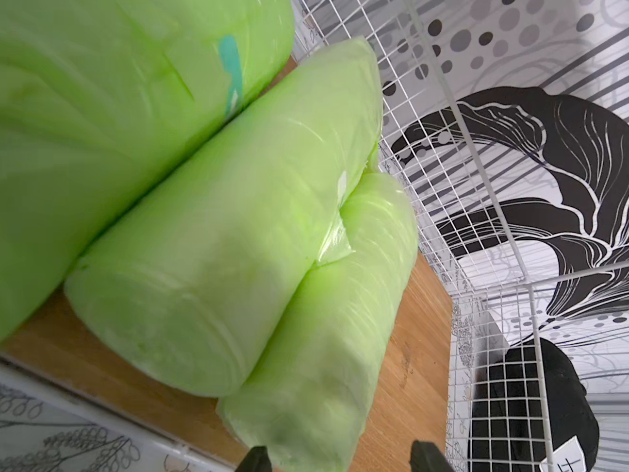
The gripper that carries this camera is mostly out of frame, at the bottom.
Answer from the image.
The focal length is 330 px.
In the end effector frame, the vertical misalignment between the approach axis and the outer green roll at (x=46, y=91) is 89 mm up.
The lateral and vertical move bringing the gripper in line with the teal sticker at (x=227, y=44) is 32 mm left and 100 mm up.
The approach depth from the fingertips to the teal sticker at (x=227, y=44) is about 48 mm.
